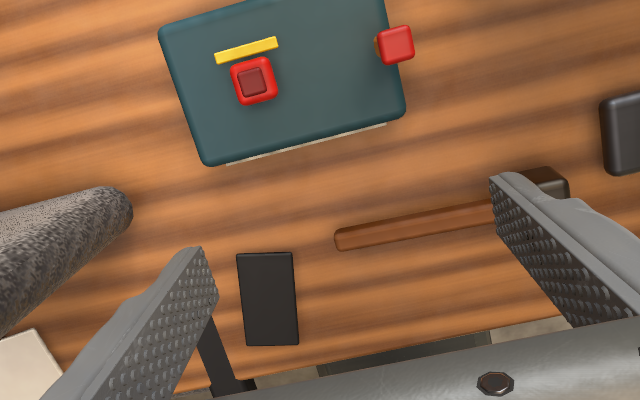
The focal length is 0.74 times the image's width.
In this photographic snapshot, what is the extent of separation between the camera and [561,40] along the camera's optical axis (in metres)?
0.57

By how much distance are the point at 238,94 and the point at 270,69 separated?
4.2cm

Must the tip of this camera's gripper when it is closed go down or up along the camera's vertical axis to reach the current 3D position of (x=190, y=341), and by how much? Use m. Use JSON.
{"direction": "down", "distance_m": 0.031}

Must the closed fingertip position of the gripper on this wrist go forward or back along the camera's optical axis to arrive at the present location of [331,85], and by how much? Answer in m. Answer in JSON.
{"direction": "forward", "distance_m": 0.324}

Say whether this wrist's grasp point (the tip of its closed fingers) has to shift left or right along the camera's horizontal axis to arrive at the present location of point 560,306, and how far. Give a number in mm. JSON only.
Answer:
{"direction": "right", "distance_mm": 52}

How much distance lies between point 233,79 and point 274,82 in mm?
42

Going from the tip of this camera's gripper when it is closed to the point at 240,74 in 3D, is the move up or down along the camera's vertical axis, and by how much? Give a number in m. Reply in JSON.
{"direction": "up", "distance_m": 0.142}

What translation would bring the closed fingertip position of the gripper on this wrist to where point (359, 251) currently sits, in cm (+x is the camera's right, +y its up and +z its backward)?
(4.4, -5.6, -48.0)

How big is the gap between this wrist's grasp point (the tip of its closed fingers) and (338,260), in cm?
49.1

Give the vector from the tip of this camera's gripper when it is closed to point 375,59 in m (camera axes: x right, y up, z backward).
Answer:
(0.047, 0.161, -0.314)

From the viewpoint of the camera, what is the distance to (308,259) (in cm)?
67.2

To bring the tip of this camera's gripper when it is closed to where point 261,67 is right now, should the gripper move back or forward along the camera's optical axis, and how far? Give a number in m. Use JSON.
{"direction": "forward", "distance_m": 0.304}

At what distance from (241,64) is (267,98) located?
4.3 cm

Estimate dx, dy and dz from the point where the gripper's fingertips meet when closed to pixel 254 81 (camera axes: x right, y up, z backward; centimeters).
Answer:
(-7.7, 13.5, -30.1)

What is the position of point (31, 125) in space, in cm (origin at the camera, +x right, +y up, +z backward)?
(-37.7, 9.7, -62.8)

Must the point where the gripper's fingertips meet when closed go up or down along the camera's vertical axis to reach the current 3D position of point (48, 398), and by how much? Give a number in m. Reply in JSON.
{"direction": "down", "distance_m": 0.030}

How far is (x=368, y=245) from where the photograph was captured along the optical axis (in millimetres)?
628

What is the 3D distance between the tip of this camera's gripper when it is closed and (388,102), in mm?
354

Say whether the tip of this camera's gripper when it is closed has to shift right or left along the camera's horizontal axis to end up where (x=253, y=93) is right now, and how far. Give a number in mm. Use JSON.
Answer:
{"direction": "left", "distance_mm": 78}

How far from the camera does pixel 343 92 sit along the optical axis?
0.51 m
